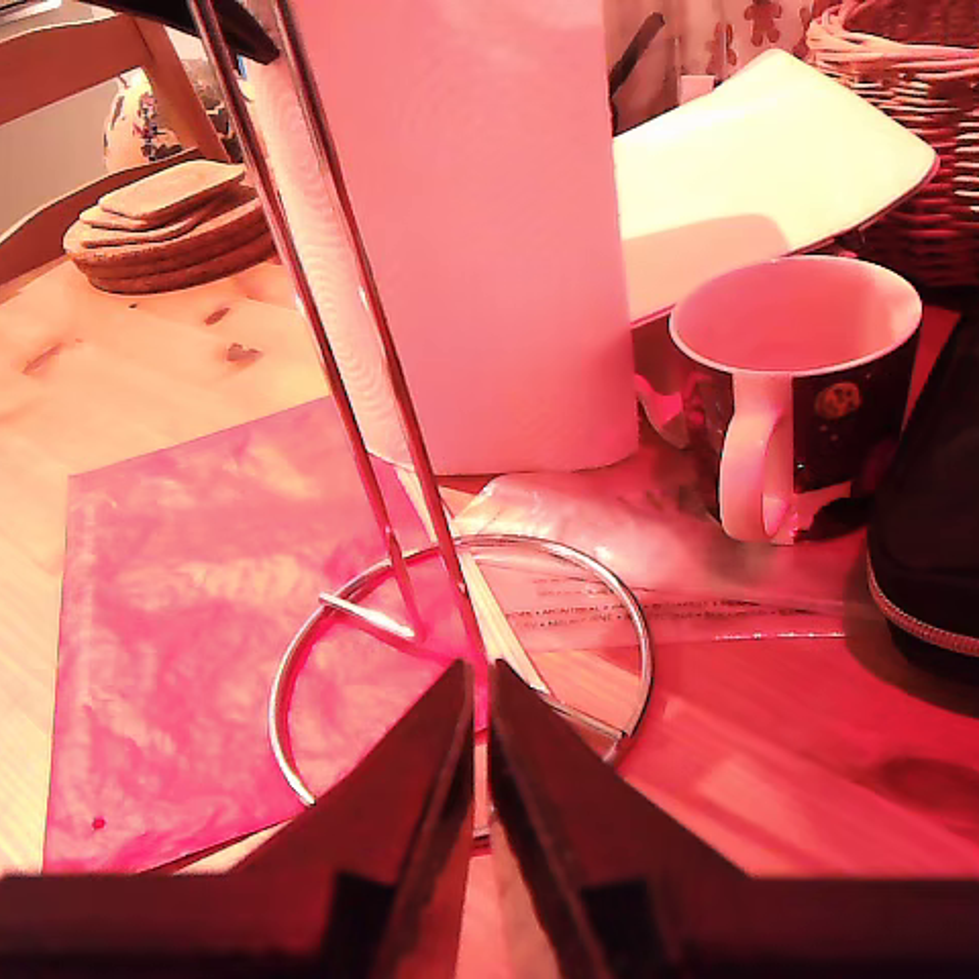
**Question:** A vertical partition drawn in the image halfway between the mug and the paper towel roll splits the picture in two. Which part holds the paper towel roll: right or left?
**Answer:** Left.

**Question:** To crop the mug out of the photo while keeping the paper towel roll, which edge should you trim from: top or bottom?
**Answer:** Bottom.

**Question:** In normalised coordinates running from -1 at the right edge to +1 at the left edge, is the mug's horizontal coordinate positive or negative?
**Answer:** Negative.

